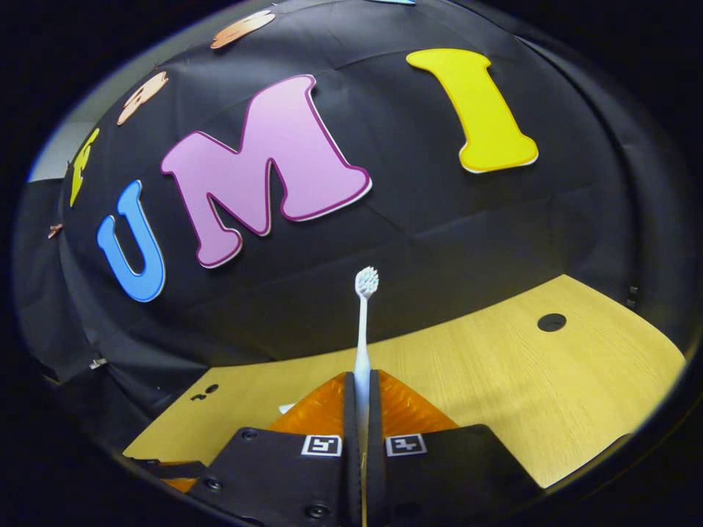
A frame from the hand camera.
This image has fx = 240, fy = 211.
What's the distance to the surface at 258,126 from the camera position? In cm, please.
It's 30.7 centimeters away.
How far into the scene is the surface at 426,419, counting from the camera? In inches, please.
The depth is 3.0 inches.
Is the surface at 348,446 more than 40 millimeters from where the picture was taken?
Yes
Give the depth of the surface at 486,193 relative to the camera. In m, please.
Somewhere near 0.320 meters.
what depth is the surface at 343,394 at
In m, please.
Estimated at 0.106 meters.
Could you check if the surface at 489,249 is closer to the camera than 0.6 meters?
Yes
